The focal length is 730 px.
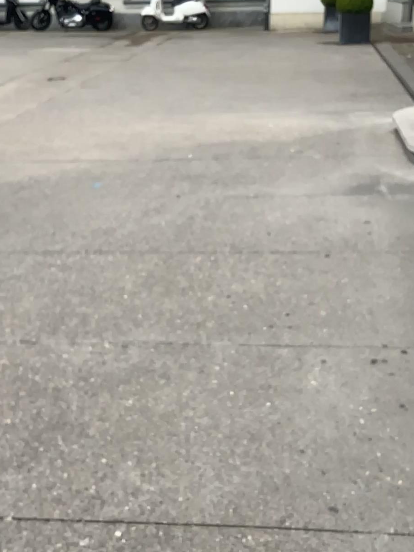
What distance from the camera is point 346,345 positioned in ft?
10.5

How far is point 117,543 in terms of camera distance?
2.15 meters

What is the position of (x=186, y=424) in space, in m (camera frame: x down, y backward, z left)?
(0.54, -2.69, 0.07)

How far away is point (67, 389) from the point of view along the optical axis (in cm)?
297

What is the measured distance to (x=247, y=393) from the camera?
287cm

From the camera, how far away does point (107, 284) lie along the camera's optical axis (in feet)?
13.0

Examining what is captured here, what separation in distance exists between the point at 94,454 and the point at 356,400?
99cm

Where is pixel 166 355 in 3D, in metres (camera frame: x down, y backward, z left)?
(0.35, -3.19, 0.18)

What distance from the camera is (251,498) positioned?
2.29 m

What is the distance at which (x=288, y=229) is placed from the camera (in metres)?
4.61

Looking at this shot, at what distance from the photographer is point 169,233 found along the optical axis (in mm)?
4669

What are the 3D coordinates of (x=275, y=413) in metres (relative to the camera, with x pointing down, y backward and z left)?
(0.51, -2.72, -0.25)

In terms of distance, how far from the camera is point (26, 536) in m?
2.19
